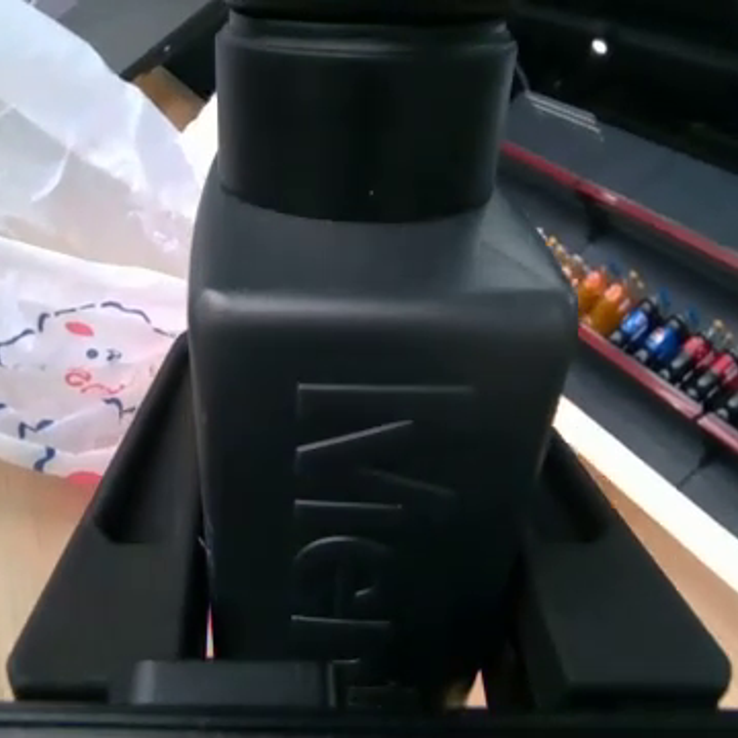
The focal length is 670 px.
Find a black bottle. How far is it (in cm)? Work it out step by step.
Location: (380, 300)
Endpoints: (191, 350), (572, 353)
Size in pixels = √((572 − 191)² + (353 − 350)²) = 381 px
Real size ≈ 3.6 cm
Distance from the camera = focal length × real size / size in pixels = 670 × 3.6 / 381 = 6.3 cm
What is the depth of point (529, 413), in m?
0.07
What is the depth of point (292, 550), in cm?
7.4
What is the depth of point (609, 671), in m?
0.07
